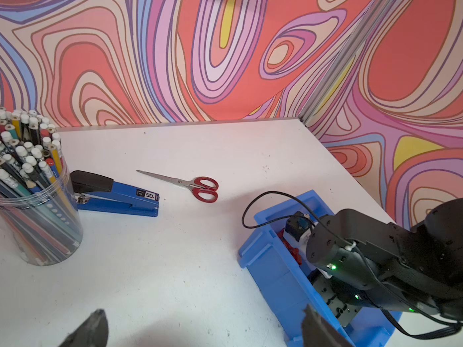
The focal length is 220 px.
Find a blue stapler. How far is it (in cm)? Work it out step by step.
Position in the image: (102, 194)
Opposite edges: (112, 212), (115, 181)
Apparent span = √((115 - 112)² + (212 - 181)²) = 31 px
True span ≈ 5.5 cm
Depth = focal length · true span / apparent span = 220 · 5.5 / 31 = 39.0 cm
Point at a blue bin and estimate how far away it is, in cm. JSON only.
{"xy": [288, 291], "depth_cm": 33.7}
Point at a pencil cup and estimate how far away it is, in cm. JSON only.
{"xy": [40, 221], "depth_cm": 25.4}
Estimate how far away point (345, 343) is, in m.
0.074
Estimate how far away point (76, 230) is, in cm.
32.4
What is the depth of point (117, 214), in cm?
40.1
